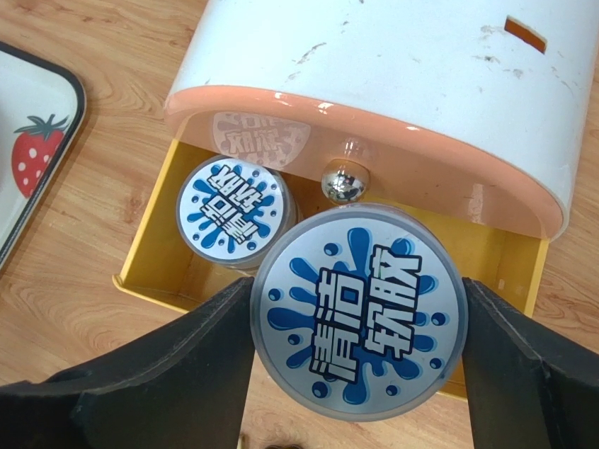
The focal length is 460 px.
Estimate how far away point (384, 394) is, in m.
0.13
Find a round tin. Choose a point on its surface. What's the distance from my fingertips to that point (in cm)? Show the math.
Where the fingertips would meet: pixel (353, 291), depth ≈ 14.9 cm
Round tin: pixel (359, 304), depth ≈ 13.2 cm
Forward = object depth - fingertip depth = 13.2 - 14.9 = -1.7 cm
Right of the fingertips ≈ 0.2 cm
Down from the fingertips ≈ 0.2 cm
Distance = √(forward² + right² + down²) = √((-1.7)² + 0.2² + 0.2²) = 1.7 cm
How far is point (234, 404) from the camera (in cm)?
12.0
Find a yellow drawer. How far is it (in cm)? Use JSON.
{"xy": [167, 276], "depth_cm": 28.9}
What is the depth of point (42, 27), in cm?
46.6
